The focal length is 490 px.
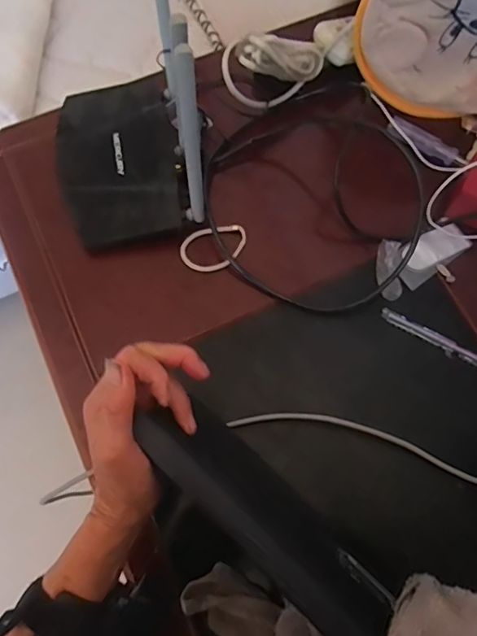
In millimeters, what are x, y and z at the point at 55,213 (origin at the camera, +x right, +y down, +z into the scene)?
(-184, -105, 494)

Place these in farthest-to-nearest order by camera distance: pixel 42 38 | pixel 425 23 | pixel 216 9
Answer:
pixel 216 9, pixel 42 38, pixel 425 23

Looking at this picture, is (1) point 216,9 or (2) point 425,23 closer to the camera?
(2) point 425,23

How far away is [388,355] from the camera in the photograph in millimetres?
477

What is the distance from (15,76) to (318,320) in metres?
0.690

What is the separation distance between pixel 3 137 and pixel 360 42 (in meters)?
0.388

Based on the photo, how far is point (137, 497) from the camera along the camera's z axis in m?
0.302

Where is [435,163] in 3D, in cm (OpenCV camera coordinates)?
(21.5, -17.0, 53.8)

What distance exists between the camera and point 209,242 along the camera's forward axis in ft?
1.620

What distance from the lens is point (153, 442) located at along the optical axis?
0.419 m

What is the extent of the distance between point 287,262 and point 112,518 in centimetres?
30.5

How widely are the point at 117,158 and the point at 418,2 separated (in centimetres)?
32.1

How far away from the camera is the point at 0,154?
0.529m

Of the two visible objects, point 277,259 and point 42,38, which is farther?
point 42,38

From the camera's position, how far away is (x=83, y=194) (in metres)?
0.492

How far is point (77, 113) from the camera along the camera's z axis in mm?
522

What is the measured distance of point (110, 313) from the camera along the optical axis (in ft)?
1.570

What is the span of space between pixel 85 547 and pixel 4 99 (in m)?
0.768

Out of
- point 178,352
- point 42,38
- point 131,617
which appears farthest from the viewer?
point 42,38

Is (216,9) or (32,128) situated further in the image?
(216,9)

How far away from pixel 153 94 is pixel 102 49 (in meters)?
0.474

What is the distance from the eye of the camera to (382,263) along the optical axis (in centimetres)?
49.2

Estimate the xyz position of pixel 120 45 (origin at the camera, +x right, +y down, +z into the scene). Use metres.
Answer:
(-0.217, -0.500, 0.900)
